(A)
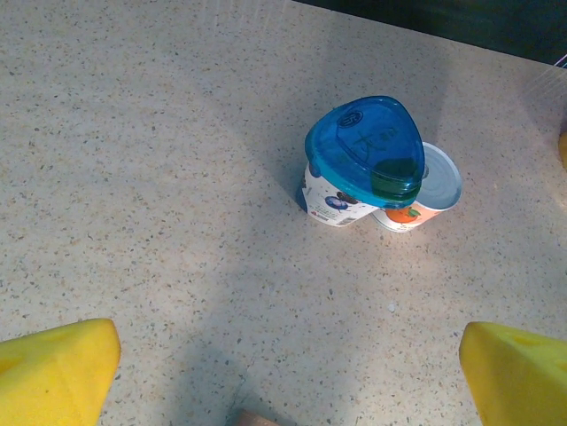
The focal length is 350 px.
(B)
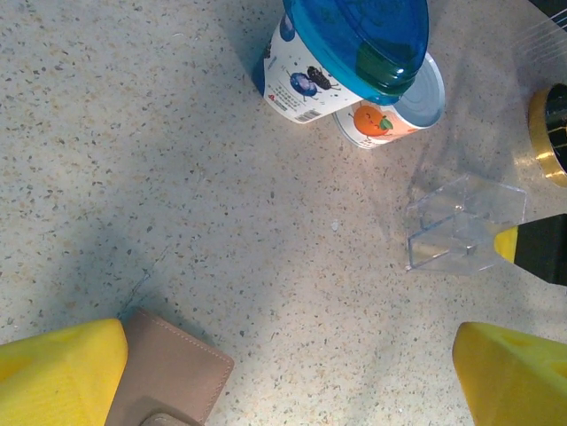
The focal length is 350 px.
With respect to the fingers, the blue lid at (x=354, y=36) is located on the right.
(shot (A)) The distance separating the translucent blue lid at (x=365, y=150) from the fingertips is 19.3 cm.
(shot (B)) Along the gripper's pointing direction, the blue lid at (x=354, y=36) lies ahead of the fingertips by 15.4 cm.
